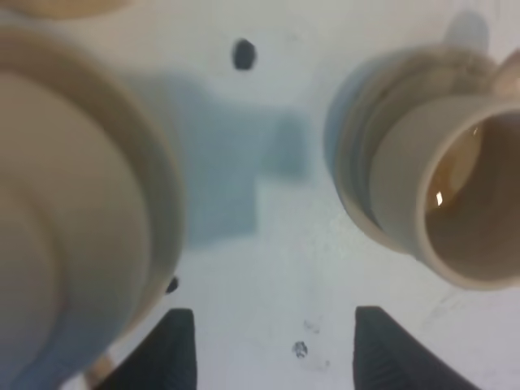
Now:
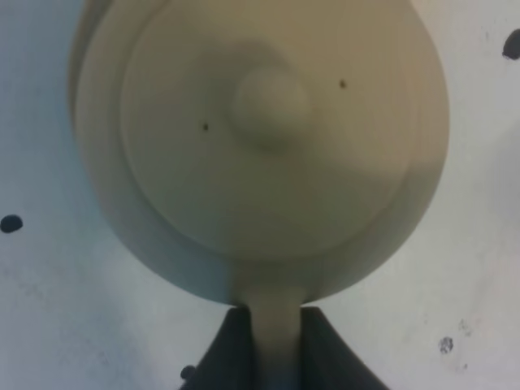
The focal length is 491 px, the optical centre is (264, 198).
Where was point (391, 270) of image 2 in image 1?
[217, 299]
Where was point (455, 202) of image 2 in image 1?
[250, 217]
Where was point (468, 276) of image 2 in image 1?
[293, 280]
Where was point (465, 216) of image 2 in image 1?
[266, 226]
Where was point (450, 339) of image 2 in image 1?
[302, 342]
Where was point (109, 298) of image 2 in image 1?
out of view
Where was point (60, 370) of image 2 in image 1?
out of view
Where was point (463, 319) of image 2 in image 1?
[306, 320]
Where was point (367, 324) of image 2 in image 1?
[217, 357]
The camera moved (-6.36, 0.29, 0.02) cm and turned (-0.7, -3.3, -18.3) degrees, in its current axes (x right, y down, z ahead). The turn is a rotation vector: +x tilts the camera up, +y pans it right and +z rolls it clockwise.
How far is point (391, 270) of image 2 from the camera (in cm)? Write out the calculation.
In image 1: (217, 299)
Lens distortion: small
Without the rotation = (217, 299) rotated by (0.7, 3.3, 18.3) degrees = (217, 277)
Disparity in x = 217 − 391 = -174 px
Pixels from centre = 217 − 264 = -47 px
Depth = (focal length × move right − pixels from centre × move ahead) / disparity = (491 × (-6.36) − (-47) × 0.02) / (-174) = (-3122.76 − (-0.94)) / (-174) = -3121.82 / (-174) = 17.9 cm
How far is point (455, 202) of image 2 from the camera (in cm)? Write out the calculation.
In image 1: (250, 217)
Lens distortion: small
Without the rotation = (250, 217) rotated by (0.7, 3.3, 18.3) degrees = (274, 210)
Disparity in x = 274 − 455 = -181 px
Pixels from centre = 274 − 264 = 10 px
Depth = (focal length × move right − pixels from centre × move ahead) / disparity = (491 × (-6.36) − 10 × 0.02) / (-181) = (-3122.76 − 0.2) / (-181) = -3122.96 / (-181) = 17.3 cm
